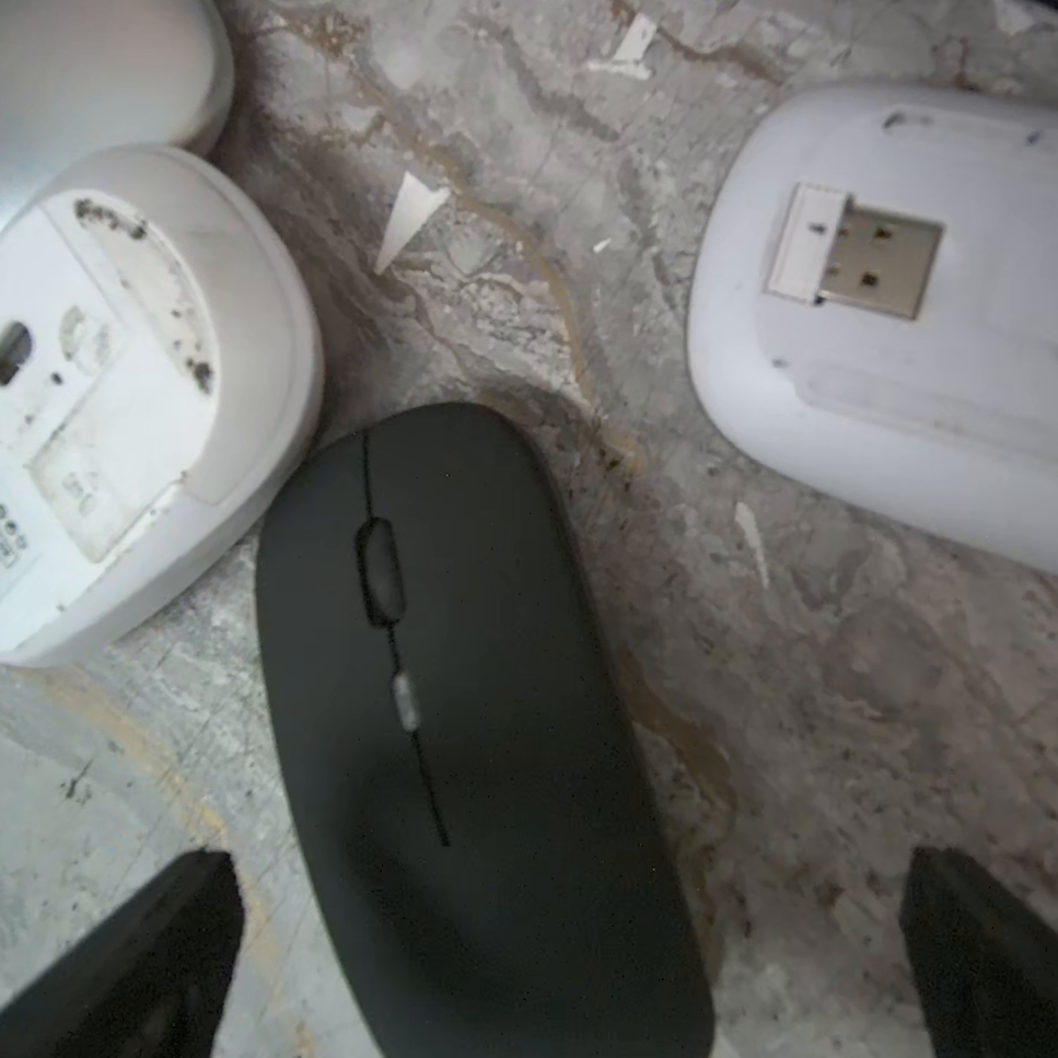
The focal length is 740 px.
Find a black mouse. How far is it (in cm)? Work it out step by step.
Location: (484, 850)
Edge pixels: (297, 832), (631, 731)
Apparent size = √((631 - 297)² + (832 - 731)²) = 349 px
True size ≈ 5.7 cm
Depth = focal length × true size / apparent size = 740 × 5.7 / 349 = 12.1 cm
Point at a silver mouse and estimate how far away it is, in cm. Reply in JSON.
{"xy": [61, 57], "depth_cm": 13.4}
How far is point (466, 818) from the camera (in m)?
0.111
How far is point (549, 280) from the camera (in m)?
0.133
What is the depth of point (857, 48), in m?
0.121
